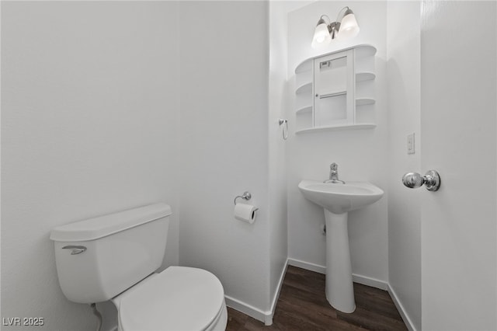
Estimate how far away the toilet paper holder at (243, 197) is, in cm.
108.9
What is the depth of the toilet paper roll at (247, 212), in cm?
103.9
